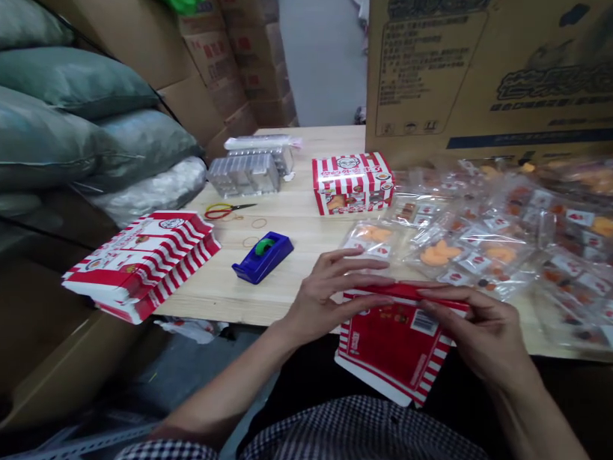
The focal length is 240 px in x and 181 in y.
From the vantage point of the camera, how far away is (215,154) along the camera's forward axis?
140.8cm

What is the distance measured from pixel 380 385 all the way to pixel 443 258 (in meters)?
0.332

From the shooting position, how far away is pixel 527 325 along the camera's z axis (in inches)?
15.31

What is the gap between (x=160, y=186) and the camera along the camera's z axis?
37.96 inches

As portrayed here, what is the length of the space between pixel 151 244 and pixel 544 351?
2.532 ft

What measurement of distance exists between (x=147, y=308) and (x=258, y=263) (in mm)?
268

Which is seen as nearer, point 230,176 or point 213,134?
point 230,176

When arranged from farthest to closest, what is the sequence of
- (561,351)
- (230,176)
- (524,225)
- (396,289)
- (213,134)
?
(213,134) > (230,176) > (524,225) > (561,351) > (396,289)

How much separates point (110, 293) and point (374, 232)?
0.569 m

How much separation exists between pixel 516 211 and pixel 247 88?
1.971 meters

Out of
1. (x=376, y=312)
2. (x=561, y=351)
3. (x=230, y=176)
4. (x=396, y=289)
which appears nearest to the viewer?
(x=396, y=289)

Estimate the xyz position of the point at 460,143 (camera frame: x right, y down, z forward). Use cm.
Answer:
(43.8, -32.4, 64.3)

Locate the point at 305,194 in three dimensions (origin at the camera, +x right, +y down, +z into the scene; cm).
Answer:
(-0.1, -15.5, 78.6)

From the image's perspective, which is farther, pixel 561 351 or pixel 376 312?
pixel 561 351

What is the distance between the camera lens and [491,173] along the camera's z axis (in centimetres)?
62.6

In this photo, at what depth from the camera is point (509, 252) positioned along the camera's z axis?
45.2 centimetres

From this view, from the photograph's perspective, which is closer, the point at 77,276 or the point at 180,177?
the point at 77,276

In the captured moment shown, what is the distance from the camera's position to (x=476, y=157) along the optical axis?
66.7 cm

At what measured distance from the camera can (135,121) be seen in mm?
866

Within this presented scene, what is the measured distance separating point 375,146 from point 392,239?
36.5 centimetres

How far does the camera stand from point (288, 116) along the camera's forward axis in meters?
1.834

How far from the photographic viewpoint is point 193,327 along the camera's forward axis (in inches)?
31.39

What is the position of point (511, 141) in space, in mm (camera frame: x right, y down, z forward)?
(570, -326, 619)
